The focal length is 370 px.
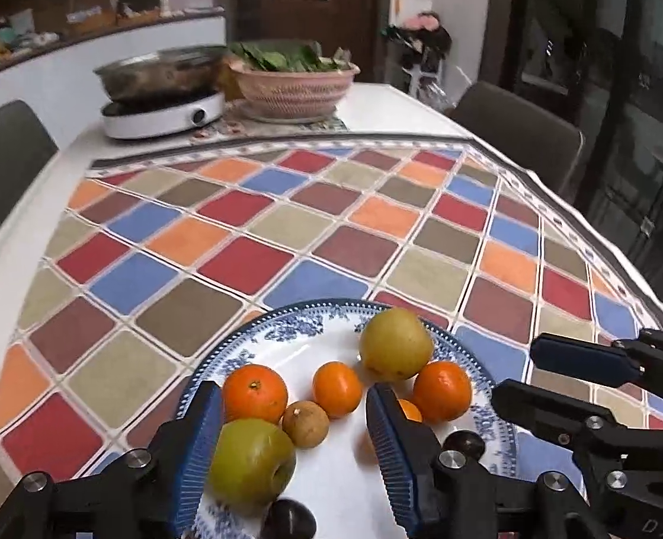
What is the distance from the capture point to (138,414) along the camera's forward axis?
0.201 m

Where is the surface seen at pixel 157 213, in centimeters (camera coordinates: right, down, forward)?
(-19.8, -6.8, 38.2)

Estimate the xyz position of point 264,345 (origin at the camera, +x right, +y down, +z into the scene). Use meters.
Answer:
(-0.046, 0.053, 0.245)

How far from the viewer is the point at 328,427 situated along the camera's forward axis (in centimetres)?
19.6

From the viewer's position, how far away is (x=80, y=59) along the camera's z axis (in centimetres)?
119.7

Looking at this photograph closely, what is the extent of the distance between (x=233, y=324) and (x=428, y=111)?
2.556 ft

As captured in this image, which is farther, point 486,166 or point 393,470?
point 486,166

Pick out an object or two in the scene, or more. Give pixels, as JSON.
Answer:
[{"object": "plate", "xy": [238, 359]}]

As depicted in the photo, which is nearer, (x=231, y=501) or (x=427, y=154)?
(x=231, y=501)

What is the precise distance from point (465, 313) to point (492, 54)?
1772 millimetres

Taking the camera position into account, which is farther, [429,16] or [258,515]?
[429,16]

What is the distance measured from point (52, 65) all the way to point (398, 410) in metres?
1.967

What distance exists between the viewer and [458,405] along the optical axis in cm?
20.1

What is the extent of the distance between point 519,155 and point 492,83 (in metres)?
1.252

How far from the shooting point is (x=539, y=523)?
5.7cm

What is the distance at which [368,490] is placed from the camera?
18.0 centimetres

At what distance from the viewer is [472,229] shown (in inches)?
16.07

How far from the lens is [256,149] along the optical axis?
21.04 inches
